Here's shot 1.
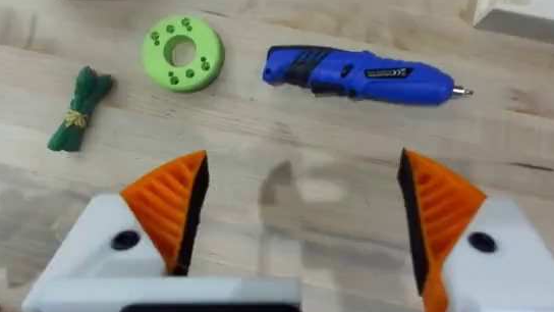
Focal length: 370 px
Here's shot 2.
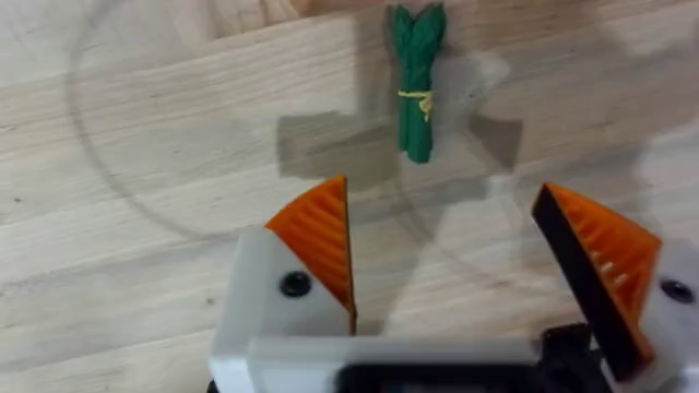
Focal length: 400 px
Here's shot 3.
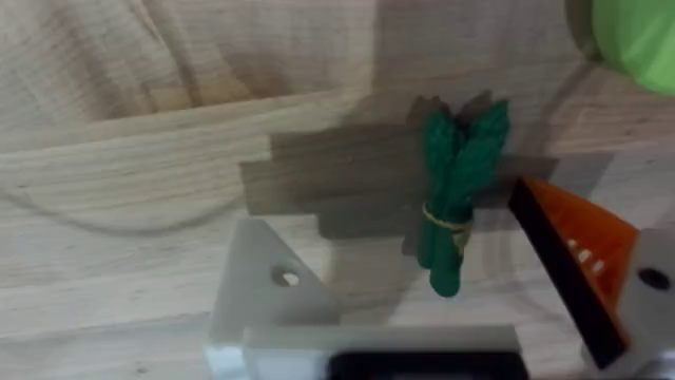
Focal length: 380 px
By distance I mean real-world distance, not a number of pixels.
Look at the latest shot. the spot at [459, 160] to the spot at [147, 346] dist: 205 mm
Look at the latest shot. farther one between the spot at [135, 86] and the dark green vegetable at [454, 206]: The dark green vegetable at [454, 206]
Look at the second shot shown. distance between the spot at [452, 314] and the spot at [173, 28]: 292 mm
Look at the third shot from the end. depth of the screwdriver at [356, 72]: 382 mm
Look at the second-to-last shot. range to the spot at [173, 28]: 246 mm
